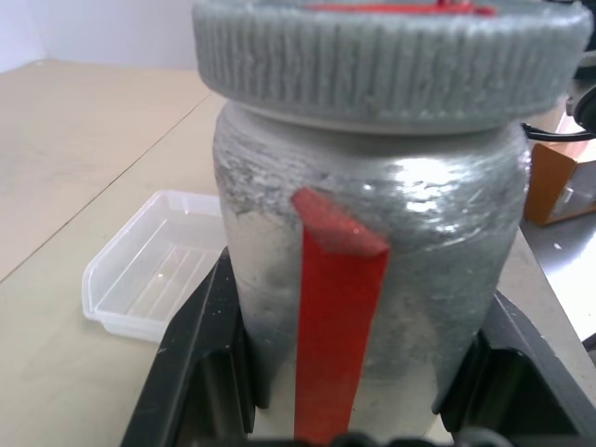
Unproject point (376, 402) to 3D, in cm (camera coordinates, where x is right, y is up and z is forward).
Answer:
(1.4, -3.1, 6.3)

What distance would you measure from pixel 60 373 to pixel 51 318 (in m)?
0.046

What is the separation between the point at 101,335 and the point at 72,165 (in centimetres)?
24.5

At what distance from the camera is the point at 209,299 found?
67mm

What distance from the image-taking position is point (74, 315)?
0.240 metres

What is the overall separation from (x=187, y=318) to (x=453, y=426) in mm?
54

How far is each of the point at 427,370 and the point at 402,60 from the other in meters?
0.048

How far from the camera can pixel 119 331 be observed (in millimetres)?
225

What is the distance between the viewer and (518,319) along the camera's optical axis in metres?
0.065

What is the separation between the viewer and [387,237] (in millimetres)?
55

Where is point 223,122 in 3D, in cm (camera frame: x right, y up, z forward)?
(-1.2, 1.7, 6.2)

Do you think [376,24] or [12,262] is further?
[12,262]

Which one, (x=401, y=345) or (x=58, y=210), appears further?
(x=58, y=210)

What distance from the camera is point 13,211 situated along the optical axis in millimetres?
325

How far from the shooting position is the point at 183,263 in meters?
0.285

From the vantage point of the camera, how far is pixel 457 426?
0.069 m

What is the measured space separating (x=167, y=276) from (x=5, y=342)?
0.103 m

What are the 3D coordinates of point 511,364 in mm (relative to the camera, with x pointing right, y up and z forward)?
(35, -23, 59)

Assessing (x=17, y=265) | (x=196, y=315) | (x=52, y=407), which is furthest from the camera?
(x=17, y=265)

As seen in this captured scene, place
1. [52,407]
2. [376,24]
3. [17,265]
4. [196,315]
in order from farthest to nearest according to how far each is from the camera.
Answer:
[17,265]
[52,407]
[196,315]
[376,24]

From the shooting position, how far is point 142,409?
0.181 feet

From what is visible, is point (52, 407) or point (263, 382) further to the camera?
point (52, 407)
